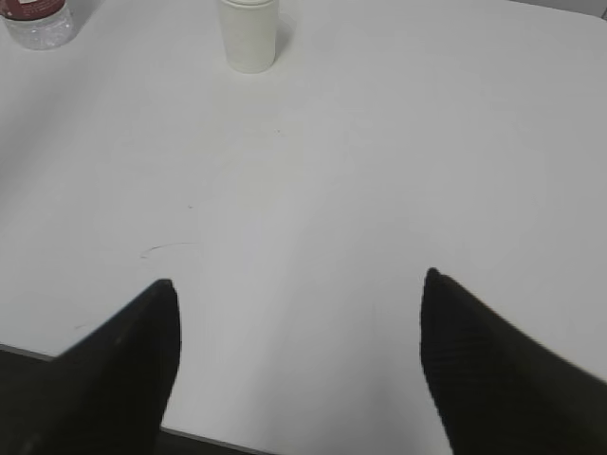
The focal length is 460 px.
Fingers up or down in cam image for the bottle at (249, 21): up
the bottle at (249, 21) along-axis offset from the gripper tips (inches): 14.7
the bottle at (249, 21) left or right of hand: left
